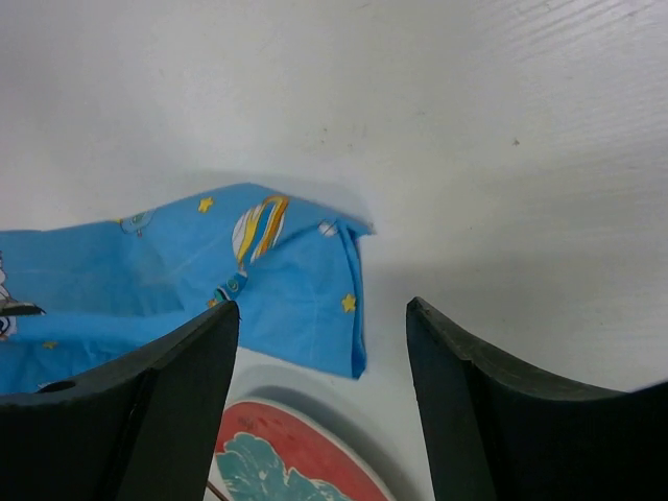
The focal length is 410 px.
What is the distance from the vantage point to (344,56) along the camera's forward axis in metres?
0.206

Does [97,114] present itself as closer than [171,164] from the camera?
No

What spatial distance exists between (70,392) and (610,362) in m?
0.207

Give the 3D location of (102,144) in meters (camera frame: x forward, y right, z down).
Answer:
(0.364, -0.208, -0.097)

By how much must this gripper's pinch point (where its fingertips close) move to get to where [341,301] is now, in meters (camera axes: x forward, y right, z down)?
(0.109, 0.009, 0.010)

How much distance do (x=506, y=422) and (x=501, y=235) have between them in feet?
0.477

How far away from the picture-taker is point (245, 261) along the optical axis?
0.268 meters

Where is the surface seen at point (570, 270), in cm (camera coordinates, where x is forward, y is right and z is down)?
(18.1, 10.4, 0.8)

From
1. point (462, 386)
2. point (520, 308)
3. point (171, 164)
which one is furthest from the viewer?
point (171, 164)

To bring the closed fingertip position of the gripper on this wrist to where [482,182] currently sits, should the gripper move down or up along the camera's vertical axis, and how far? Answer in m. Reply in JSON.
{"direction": "up", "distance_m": 0.052}

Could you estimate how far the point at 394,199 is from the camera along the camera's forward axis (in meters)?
0.219

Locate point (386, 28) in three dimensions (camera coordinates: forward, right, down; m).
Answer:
(0.190, 0.024, -0.104)

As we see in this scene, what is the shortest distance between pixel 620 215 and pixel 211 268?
0.762 feet

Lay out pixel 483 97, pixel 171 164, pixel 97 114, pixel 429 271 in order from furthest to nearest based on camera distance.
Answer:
pixel 97 114
pixel 171 164
pixel 429 271
pixel 483 97

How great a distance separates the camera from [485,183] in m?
0.189

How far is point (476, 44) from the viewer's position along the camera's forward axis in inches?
6.75

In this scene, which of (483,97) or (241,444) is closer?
(483,97)

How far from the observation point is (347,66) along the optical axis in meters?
0.207

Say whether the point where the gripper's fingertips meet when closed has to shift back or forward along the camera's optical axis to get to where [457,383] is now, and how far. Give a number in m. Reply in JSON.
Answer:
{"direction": "back", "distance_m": 0.062}

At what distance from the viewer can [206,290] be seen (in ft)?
0.941

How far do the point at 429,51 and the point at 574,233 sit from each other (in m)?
0.102

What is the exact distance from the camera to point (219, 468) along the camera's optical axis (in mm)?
391

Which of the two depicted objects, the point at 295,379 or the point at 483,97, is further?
the point at 295,379

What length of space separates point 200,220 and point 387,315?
0.141m

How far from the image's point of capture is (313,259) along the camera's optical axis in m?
0.255

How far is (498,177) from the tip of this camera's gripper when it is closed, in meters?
0.101

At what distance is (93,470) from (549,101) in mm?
185
